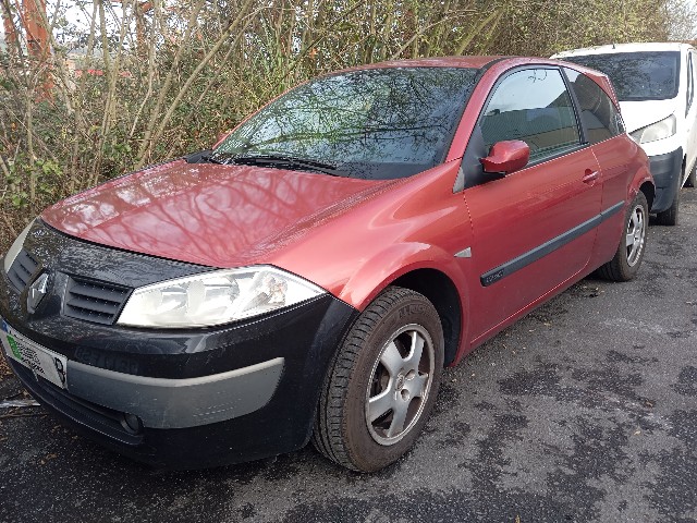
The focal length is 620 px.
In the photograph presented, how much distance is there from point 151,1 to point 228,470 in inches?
143

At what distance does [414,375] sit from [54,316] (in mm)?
1309

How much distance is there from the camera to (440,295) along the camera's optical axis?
8.41 ft

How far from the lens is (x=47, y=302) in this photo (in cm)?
207

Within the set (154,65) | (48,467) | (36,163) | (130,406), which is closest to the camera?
(130,406)

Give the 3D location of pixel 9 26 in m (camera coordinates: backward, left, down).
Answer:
(-3.98, 2.18, -1.51)

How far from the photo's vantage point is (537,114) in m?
3.23

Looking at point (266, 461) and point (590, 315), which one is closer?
point (266, 461)

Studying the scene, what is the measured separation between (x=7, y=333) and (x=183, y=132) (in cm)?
308

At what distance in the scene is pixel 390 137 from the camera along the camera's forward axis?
9.10 feet

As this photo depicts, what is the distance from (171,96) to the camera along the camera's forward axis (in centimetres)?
495

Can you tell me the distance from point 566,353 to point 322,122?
179cm

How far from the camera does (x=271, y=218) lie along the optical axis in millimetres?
2217

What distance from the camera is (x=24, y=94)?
156 inches

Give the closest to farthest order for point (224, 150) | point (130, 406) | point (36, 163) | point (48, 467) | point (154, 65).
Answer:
point (130, 406), point (48, 467), point (224, 150), point (36, 163), point (154, 65)

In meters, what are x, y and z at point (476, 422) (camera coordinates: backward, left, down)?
(-2.69, -0.56, 0.70)

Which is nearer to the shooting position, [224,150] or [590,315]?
[224,150]

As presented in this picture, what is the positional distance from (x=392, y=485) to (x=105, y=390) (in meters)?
1.07

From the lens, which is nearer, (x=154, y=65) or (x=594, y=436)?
(x=594, y=436)

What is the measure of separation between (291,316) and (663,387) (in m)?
2.03

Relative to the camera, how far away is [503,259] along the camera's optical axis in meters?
2.78

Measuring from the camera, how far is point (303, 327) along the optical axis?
1.95 metres

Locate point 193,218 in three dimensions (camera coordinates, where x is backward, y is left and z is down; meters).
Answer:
(-2.25, 0.56, -0.16)
